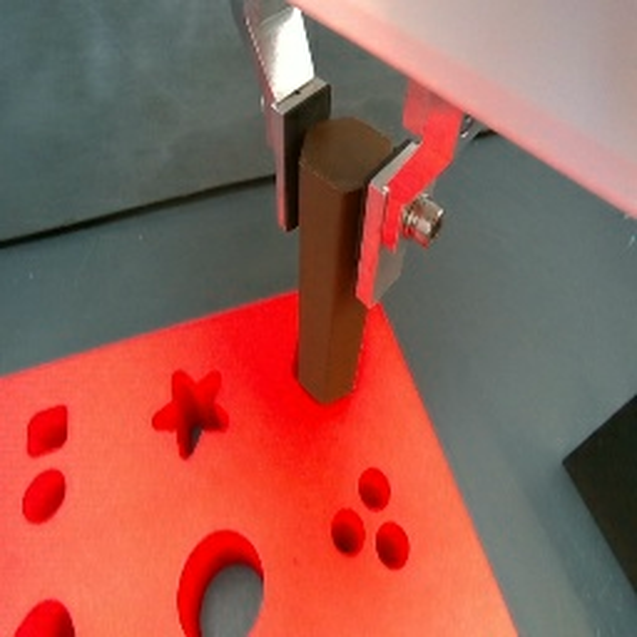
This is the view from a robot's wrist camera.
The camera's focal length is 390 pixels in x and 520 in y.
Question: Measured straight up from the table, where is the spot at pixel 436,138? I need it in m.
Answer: ~0.173 meters

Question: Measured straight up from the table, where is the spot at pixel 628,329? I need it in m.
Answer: ~0.000 meters

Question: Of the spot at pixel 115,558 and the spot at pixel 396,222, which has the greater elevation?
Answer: The spot at pixel 396,222

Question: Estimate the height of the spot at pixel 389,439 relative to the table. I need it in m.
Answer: ~0.049 meters

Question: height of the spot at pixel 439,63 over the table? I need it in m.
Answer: ~0.195 meters

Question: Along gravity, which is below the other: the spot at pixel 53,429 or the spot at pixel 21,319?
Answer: The spot at pixel 21,319

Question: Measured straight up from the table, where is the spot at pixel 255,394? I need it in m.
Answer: ~0.049 meters

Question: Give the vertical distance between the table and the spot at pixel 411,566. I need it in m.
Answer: ~0.049 meters

